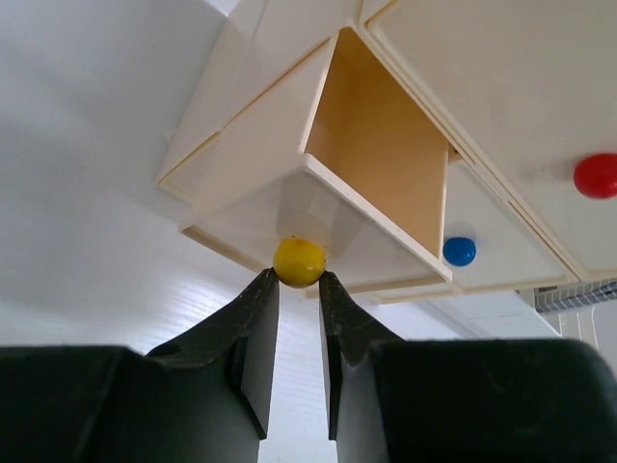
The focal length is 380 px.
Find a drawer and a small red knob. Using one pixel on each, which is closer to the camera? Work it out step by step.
Drawer: at (341, 129), depth ≈ 22.0 cm
Small red knob: at (596, 173), depth ≈ 14.9 cm
Compare the depths: 14.9 < 22.0
Closer to the camera: small red knob
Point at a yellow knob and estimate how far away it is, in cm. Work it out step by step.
Pixel: (299, 258)
Edge pixels: (274, 263), (324, 263)
Size in the image = 324 − 274 = 50 px
True size ≈ 1.8 cm
Distance from the camera = focal length × true size / size in the image = 380 × 1.8 / 50 = 13.7 cm
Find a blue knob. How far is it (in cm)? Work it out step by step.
Pixel: (459, 250)
Edge pixels: (459, 237), (459, 266)
Size in the image = 266 − 237 = 29 px
True size ≈ 1.8 cm
Distance from the camera = focal length × true size / size in the image = 380 × 1.8 / 29 = 23.6 cm
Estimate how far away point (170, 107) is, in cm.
25.0
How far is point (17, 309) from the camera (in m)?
0.171
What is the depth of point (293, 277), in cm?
13.1
